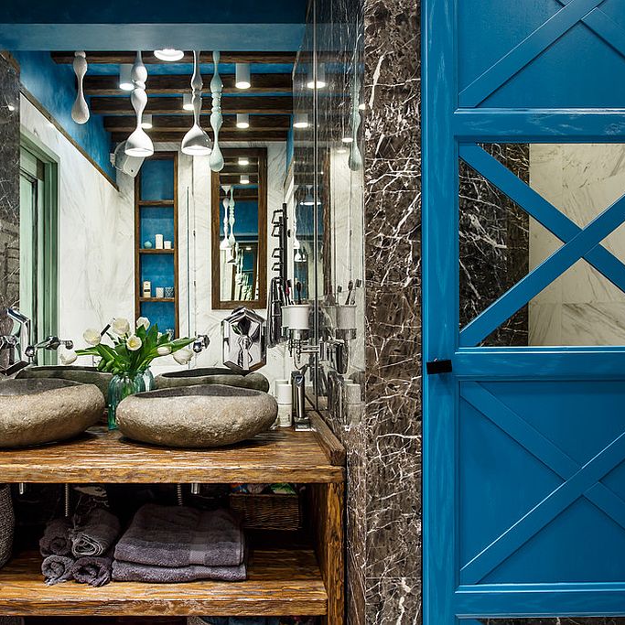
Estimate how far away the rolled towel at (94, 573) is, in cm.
149.8
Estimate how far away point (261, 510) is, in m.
1.823
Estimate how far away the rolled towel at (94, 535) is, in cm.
156.2
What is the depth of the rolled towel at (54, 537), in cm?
155.6
